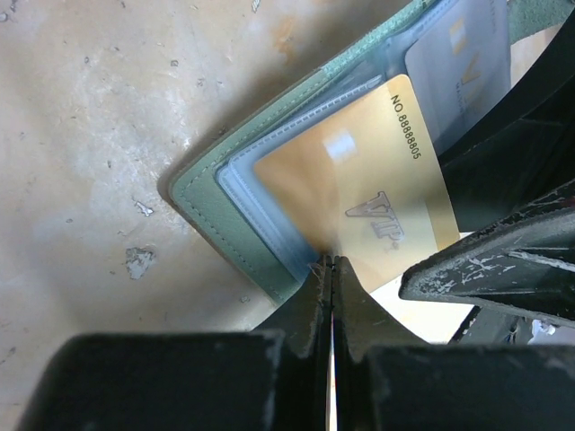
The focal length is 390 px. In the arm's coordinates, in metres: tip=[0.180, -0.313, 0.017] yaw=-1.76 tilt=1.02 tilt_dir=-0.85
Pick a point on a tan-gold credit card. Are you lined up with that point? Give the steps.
Tan-gold credit card: at (350, 179)
Going straight down, the gripper lands at: (332, 265)
Offset right in the image: about -0.009 m (measured in the arm's xy plane; from this camera angle, the point appears right of the landing spot)
Offset up in the image: about 0.034 m
Image right, in the arm's axes = (cos(yaw), sin(yaw)) = (cos(-1.76), sin(-1.76)) = (-0.188, -0.982)
Image up, in the arm's axes = (-sin(yaw), cos(yaw)) = (0.982, -0.188)
Move = offset right * image right + offset up * image up = -0.009 * (-0.188, -0.982) + 0.034 * (0.982, -0.188) = (0.035, 0.002) m
Goal = tip + move = (0.180, -0.313) + (0.035, 0.002) = (0.215, -0.311) m
Distance to move = sqrt(0.035^2 + 0.002^2) = 0.035 m
Lined up (within 0.02 m)? 0.035 >= 0.02, so no
